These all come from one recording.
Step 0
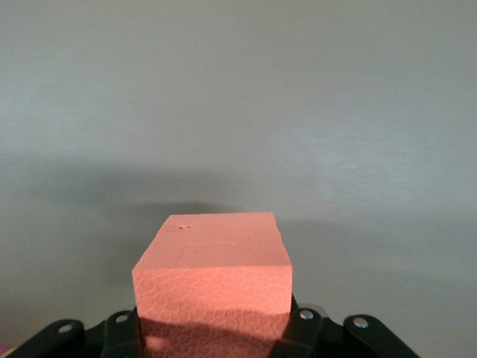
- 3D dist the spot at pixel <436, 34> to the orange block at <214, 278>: 26 cm.
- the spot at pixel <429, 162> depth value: 24 cm.
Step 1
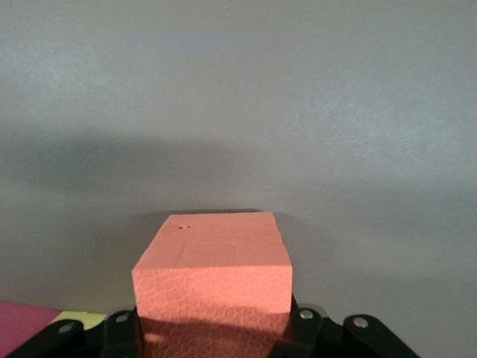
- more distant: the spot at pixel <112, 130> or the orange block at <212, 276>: The spot at pixel <112, 130>.
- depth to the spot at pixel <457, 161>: 17 cm.
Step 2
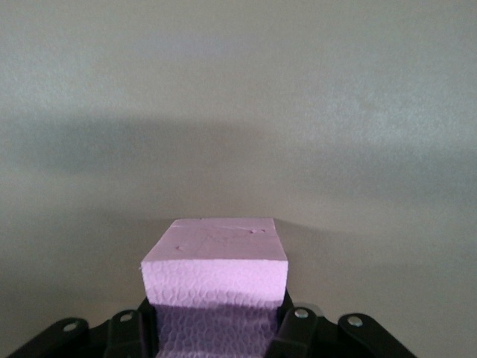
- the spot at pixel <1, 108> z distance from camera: 17 cm.
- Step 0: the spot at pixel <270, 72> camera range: 24 cm.
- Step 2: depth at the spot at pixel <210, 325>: 12 cm.
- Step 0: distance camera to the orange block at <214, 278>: 10 cm.
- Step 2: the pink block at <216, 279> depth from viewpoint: 12 cm.
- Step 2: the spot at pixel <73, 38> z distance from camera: 16 cm.
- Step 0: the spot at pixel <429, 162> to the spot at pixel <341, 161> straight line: 7 cm.
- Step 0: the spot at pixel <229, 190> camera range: 24 cm.
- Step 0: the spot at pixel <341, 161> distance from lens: 24 cm.
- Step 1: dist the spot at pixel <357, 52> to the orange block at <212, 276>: 14 cm.
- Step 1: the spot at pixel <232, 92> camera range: 17 cm.
